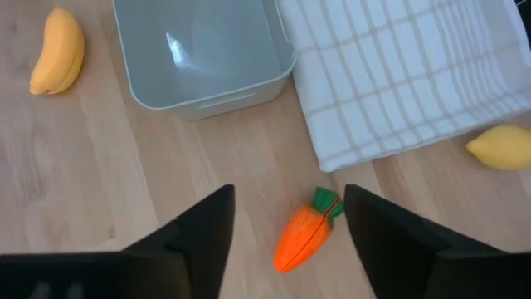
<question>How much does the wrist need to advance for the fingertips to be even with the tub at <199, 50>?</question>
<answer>21.8 centimeters.</answer>
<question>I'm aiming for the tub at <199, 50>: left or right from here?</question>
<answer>Left.</answer>
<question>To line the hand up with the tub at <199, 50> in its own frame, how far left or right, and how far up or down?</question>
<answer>Left: 8.6 centimeters and up: 6.0 centimeters.</answer>
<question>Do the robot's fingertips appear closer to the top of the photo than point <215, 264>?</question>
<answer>Yes.</answer>
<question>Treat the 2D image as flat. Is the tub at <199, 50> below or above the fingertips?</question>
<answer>Above.</answer>
